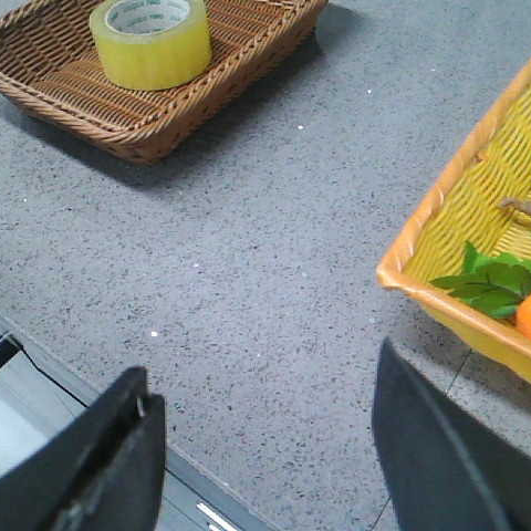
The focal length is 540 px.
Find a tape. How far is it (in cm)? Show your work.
Pixel: (151, 39)
Edge pixels: (95, 45), (210, 45)
Size in pixels = 210 - 95 = 115 px
Physical size: about 10.7 cm
Depth = focal length * physical size / size in pixels = 540 * 10.7 / 115 = 50.2 cm
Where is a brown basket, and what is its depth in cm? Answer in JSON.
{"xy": [125, 111], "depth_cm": 51.1}
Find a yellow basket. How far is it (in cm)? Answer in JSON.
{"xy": [457, 221], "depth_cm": 35.2}
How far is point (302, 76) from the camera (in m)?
0.549
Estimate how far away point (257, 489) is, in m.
0.302
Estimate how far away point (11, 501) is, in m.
0.068
